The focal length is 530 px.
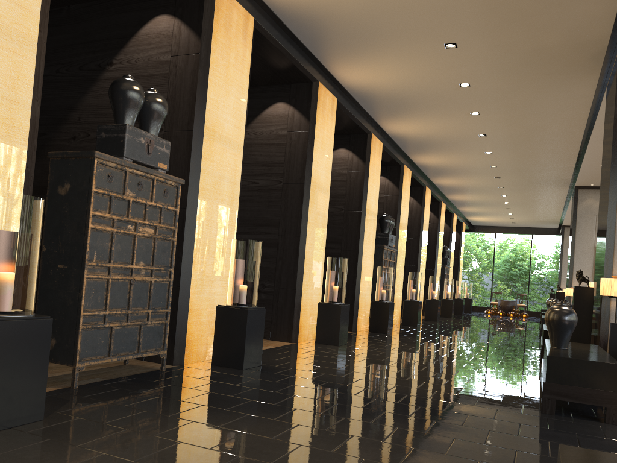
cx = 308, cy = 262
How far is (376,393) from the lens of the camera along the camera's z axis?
5001 millimetres

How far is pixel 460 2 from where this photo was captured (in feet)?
20.5

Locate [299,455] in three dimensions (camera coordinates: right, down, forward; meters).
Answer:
(-0.05, 1.12, 3.10)

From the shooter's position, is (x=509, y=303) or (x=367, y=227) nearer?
(x=367, y=227)

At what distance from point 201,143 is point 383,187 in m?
8.81

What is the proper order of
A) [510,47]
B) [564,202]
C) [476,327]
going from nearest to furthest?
[510,47], [476,327], [564,202]

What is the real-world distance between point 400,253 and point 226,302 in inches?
352

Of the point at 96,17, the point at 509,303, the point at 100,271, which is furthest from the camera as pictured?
the point at 509,303

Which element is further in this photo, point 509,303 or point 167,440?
point 509,303

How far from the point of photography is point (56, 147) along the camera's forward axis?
648 centimetres

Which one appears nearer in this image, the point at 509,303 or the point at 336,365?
the point at 336,365

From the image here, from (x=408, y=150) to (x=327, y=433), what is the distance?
1072 cm

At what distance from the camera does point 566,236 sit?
23.1 m

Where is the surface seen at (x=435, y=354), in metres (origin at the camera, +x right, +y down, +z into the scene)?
(1.98, 1.42, 8.34)

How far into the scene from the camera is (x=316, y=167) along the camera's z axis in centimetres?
862

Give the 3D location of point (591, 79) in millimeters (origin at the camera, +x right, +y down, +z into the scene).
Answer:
(4323, -2793, 8134)

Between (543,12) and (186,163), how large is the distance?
455 centimetres

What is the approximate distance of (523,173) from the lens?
581 inches

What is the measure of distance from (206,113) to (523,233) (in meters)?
23.8

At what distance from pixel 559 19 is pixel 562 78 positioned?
1913 mm

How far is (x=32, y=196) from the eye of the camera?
3.25 m

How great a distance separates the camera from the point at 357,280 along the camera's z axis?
11058mm

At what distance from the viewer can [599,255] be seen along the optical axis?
7.24 meters
